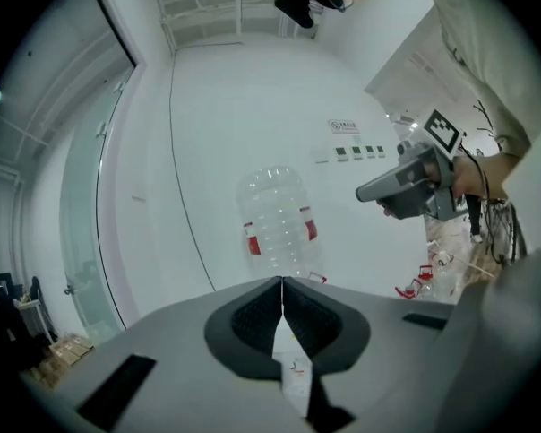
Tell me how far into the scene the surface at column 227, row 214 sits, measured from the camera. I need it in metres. 0.628
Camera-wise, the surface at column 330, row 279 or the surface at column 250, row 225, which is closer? surface at column 250, row 225
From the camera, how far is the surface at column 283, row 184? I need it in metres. 0.413
